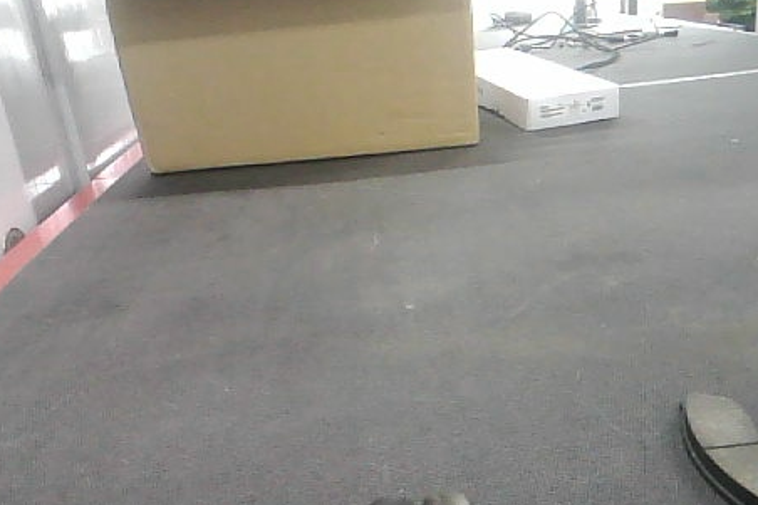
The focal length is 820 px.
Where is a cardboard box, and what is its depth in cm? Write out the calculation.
Pixel: (245, 71)
Opposite edges: (125, 75), (471, 54)
Size in the image = √((471 - 125)² + (75 - 54)²) = 347 px
Actual size ≈ 45.0 cm
Depth = focal length · actual size / size in the image = 820 · 45.0 / 347 = 106.3 cm
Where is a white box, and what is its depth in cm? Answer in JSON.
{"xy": [532, 91], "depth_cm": 120.4}
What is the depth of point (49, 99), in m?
1.134
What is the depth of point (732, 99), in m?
1.240
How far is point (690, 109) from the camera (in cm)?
120.4
